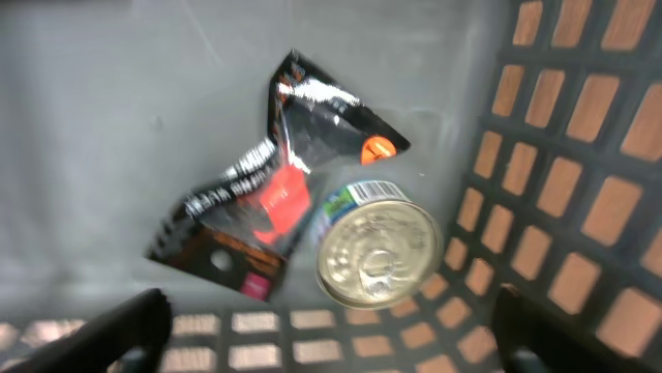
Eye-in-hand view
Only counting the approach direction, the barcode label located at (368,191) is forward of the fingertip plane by 4 inches.
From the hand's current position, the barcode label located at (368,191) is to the right.
